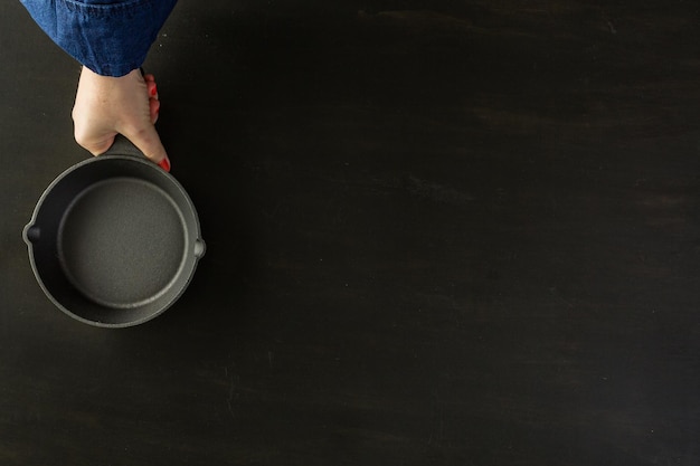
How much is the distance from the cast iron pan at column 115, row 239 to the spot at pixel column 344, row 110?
24.1 cm
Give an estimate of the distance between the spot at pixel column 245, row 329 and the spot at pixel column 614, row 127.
38.9 cm
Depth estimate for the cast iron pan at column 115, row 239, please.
92.4 cm
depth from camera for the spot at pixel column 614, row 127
95.0 cm
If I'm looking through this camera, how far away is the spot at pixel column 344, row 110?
95.1 cm
